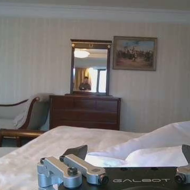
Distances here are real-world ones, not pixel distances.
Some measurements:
Measured point to point, point 188,106 and point 170,9 are 1.71 m apart.
Point 103,9 appears at a camera distance of 3.67 m.
Straight-line distance, point 68,70 to point 103,9: 1.22 m.
By my estimate, point 131,50 is 3.63 m from the camera.
From where the picture was taken, point 88,93 is about 3.72 m away.
Looking through the camera, point 68,70 is about 3.77 m away.
Point 170,9 appears at a camera distance of 3.48 m.
By my estimate, point 138,17 is 3.60 m from the camera.
